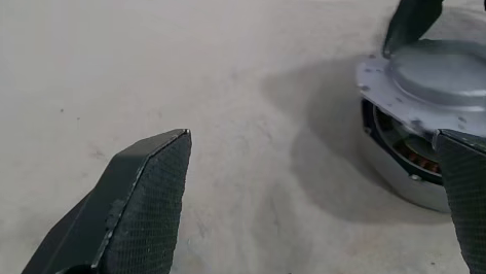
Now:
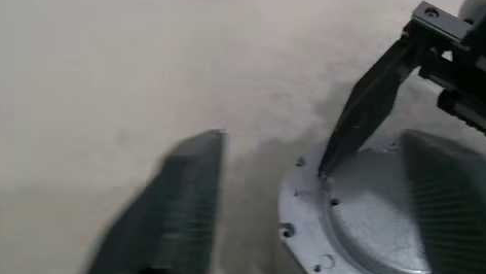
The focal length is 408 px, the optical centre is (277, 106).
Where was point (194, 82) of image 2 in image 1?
[279, 32]
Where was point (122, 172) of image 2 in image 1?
[238, 97]
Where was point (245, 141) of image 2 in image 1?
[325, 69]
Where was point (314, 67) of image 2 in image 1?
[376, 10]
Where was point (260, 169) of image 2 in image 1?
[339, 87]
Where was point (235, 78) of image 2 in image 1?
[311, 26]
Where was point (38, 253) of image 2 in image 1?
hidden
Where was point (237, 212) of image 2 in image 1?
[326, 116]
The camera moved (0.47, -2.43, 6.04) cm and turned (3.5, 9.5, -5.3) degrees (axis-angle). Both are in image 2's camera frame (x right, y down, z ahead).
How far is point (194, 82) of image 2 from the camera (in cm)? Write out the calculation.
Match in image 1: (279, 32)
Lens distortion: small
Corrected for the turn = (279, 32) rotated by (-3.5, -9.5, 5.3) degrees = (217, 54)
Shift in y = 54 - 82 = -28 px
Pixels from centre = 54 - 106 = -52 px
Depth = (focal length * move down - pixels from centre * move ahead) / shift = (408 * (-2.43) - (-52) * 6.04) / (-28) = (-991.44 - (-314.08)) / (-28) = -677.36 / (-28) = 24.2 cm
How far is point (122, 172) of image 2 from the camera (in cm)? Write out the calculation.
Match in image 1: (238, 97)
Lens distortion: small
Corrected for the turn = (238, 97) rotated by (-3.5, -9.5, 5.3) degrees = (168, 115)
Shift in y = 115 - 172 = -57 px
Pixels from centre = 115 - 106 = 9 px
Depth = (focal length * move down - pixels from centre * move ahead) / shift = (408 * (-2.43) - 9 * 6.04) / (-57) = (-991.44 - 54.36) / (-57) = -1045.8 / (-57) = 18.3 cm
